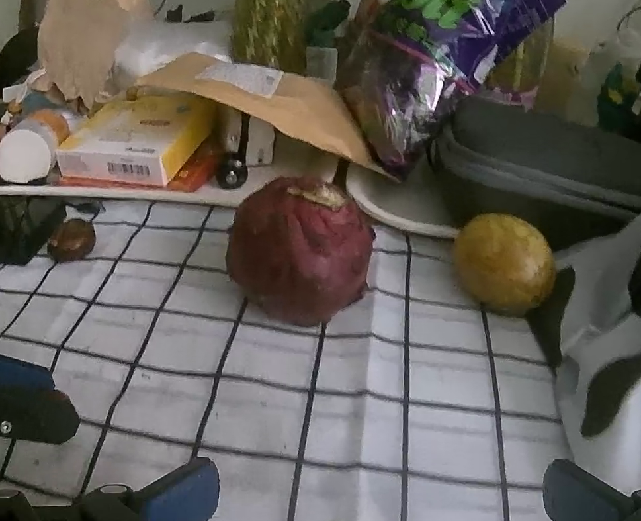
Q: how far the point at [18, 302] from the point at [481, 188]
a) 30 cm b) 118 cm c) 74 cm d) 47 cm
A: a
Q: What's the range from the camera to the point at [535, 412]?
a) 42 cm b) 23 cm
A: b
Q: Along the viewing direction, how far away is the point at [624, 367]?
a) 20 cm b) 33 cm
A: a
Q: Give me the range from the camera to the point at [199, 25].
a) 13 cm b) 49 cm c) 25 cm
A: b
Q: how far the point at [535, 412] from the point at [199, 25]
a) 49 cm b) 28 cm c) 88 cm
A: a
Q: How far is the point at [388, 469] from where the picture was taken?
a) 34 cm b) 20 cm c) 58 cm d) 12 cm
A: b
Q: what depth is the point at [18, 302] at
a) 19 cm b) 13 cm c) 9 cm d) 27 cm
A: d
